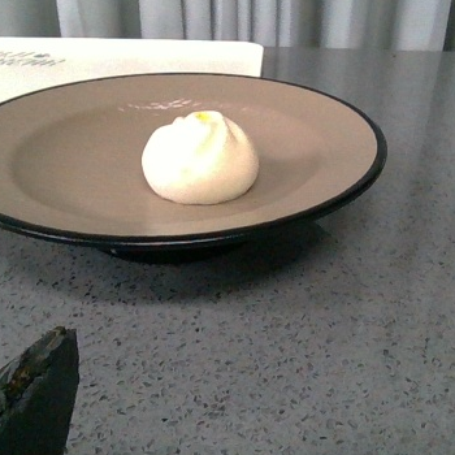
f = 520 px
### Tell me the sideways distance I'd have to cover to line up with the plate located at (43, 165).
4.4 inches to the left

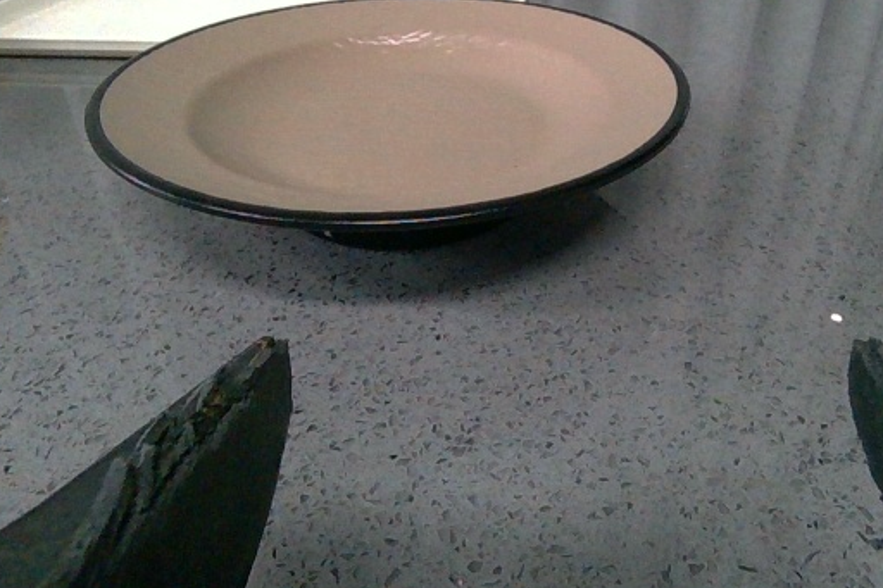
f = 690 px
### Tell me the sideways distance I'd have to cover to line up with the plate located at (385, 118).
2.3 inches to the left

